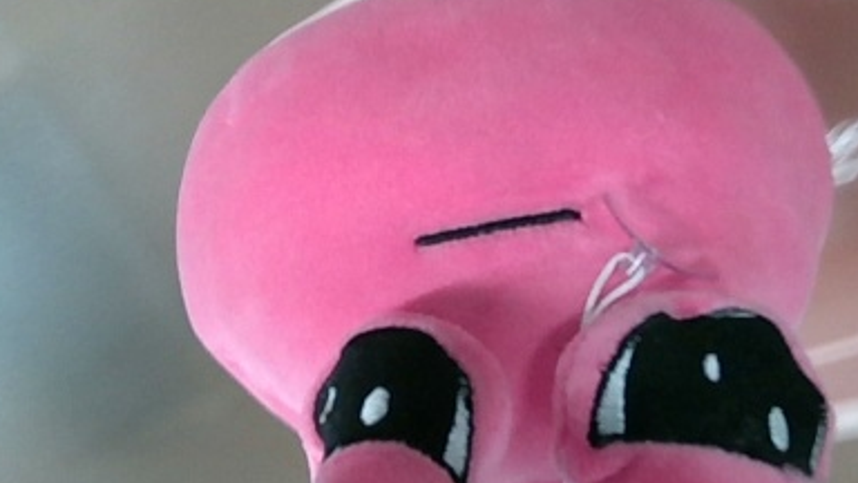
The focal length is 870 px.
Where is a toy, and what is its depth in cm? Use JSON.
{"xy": [501, 222], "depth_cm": 18.5}
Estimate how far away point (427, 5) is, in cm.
19.5
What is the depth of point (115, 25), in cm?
57.4
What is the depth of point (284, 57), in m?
0.201
